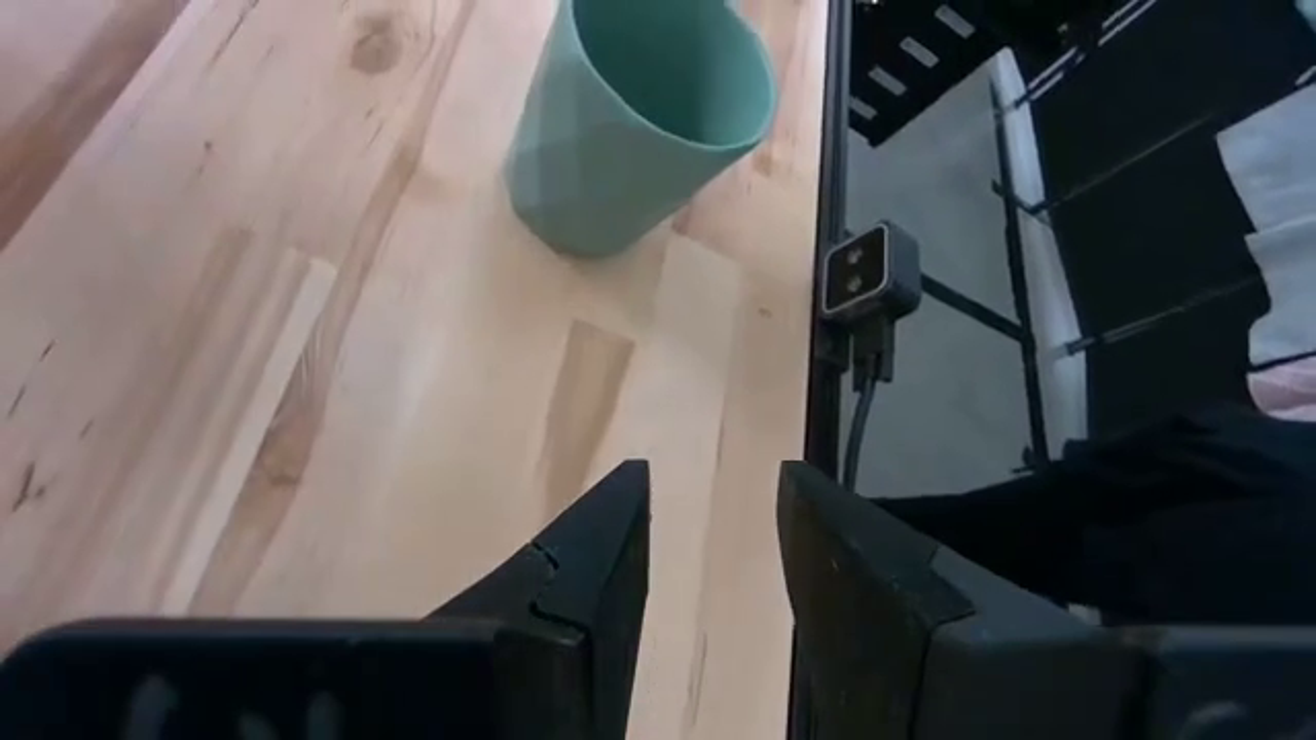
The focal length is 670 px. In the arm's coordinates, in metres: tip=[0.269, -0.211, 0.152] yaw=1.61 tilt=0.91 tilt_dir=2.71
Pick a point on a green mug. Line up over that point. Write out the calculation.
Green mug: at (624, 122)
Spot straight below the gripper: (465, 593)
Error right in the image ≈ 0.011 m
Error up in the image ≈ 0.145 m
Image right, in the arm's axes = (cos(yaw), sin(yaw)) = (cos(1.61), sin(1.61)) = (-0.039, 0.999)
Image up, in the arm's axes = (-sin(yaw), cos(yaw)) = (-0.999, -0.039)
Move = error right * image right + error up * image up = 0.011 * (-0.039, 0.999) + 0.145 * (-0.999, -0.039) = (-0.145, 0.005) m
New position = tip + move = (0.269, -0.211) + (-0.145, 0.005) = (0.124, -0.206) m
Distance to move = sqrt((-0.145)^2 + 0.005^2) = 0.145 m
Already lined up (within 0.02 m)? 0.145 >= 0.02, so no
